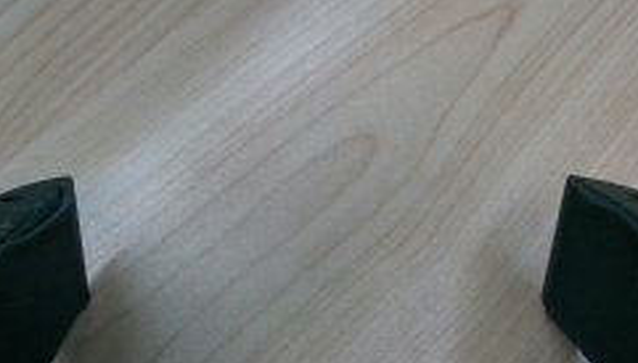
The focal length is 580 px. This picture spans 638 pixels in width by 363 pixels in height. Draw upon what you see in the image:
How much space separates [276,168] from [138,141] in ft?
0.091

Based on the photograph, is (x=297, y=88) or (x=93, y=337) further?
(x=297, y=88)

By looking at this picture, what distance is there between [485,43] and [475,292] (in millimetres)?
57

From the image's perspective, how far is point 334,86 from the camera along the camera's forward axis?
12.2 centimetres

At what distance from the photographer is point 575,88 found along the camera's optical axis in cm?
12.6

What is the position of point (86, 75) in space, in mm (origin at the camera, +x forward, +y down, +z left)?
(118, -22, 49)

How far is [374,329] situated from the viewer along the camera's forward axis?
0.321 feet

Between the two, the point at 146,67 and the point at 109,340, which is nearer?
the point at 109,340

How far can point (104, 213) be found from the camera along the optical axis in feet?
0.342

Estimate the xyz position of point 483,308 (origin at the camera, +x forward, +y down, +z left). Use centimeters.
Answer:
(10.1, 2.2, -2.8)

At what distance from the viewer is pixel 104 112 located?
115mm

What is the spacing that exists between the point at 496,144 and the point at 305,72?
4.1 centimetres

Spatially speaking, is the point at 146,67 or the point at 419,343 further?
the point at 146,67

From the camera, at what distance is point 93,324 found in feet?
0.310

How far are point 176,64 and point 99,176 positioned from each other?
0.097ft

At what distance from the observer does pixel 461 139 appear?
0.118m

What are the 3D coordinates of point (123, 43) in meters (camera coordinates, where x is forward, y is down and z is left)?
(0.123, -0.029, 0.042)

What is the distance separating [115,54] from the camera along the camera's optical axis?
0.399 feet

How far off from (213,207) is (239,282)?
0.015 metres

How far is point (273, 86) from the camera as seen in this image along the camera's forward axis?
12.1 cm
